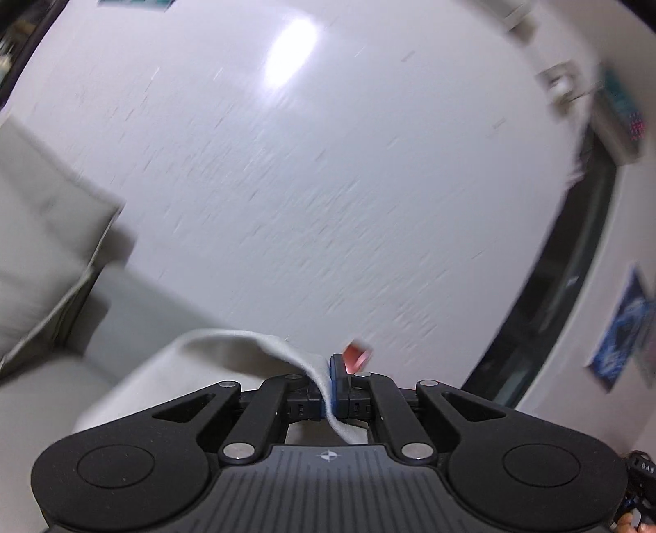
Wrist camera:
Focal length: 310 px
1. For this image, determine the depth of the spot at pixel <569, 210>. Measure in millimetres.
~961mm
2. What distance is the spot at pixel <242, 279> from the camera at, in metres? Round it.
~0.87m
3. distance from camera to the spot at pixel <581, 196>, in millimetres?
~960mm
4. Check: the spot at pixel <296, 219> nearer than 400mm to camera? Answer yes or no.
no
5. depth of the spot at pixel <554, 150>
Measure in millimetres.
~883mm
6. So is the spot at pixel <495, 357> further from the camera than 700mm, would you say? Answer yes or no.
yes
